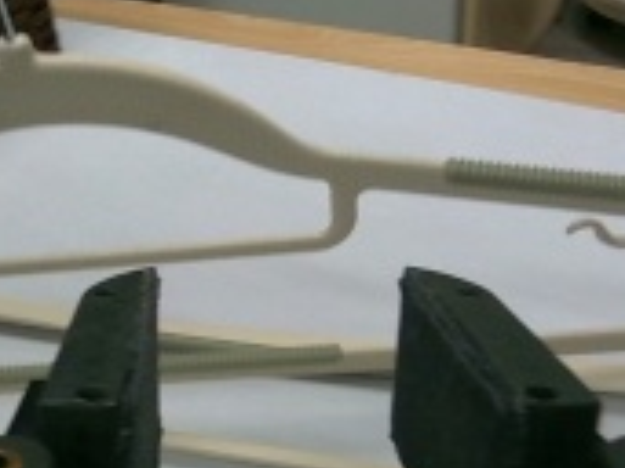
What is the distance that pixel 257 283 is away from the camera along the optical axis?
0.345 meters

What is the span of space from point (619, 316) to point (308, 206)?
14.6 centimetres

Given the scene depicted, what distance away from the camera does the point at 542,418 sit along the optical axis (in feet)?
0.245

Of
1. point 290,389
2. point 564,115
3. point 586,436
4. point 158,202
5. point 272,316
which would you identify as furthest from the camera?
point 564,115

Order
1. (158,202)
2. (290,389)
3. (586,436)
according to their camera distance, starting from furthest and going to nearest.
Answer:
1. (158,202)
2. (290,389)
3. (586,436)

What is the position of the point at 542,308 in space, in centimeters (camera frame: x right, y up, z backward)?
(8.8, -3.0, -32.3)

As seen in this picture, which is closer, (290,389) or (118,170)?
(290,389)

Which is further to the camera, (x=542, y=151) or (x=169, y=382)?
(x=542, y=151)

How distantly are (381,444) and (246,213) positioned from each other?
0.154m

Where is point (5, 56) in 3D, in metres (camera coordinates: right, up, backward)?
(-0.073, 0.042, -0.183)

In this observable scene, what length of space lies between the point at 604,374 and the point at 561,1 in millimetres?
1914

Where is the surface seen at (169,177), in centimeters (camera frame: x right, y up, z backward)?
(-7.7, 3.0, -42.1)

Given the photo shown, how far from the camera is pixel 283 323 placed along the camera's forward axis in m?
0.322

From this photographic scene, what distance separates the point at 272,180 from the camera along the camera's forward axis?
1.346 ft

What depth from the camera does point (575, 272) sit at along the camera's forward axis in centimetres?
34.0

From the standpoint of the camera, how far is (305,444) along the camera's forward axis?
0.272m

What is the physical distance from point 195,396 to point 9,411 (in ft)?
0.237

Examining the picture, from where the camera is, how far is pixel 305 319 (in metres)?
0.324

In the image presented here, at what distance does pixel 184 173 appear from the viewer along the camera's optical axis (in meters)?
0.423

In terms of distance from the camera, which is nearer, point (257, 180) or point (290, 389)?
point (290, 389)

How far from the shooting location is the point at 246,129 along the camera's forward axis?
0.202 m

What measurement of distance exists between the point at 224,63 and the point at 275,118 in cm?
9.1

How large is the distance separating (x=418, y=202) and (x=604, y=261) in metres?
0.087
